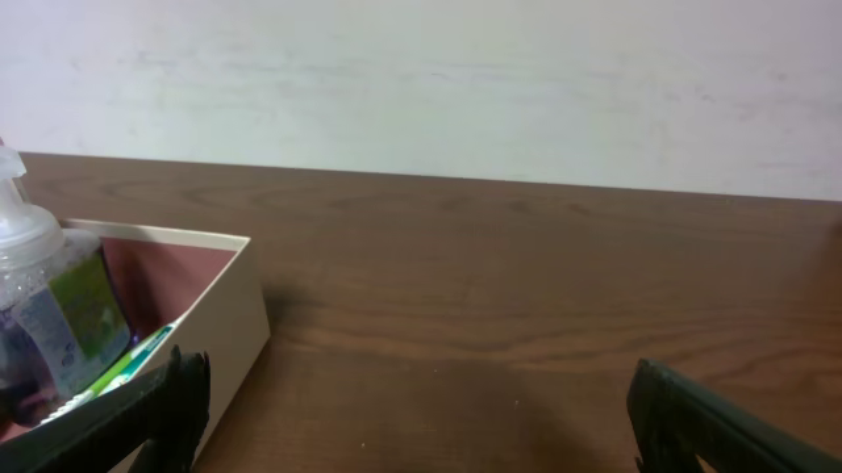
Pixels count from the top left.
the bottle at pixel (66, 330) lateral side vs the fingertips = left
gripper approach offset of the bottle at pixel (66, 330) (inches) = 5.1
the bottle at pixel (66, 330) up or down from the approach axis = down
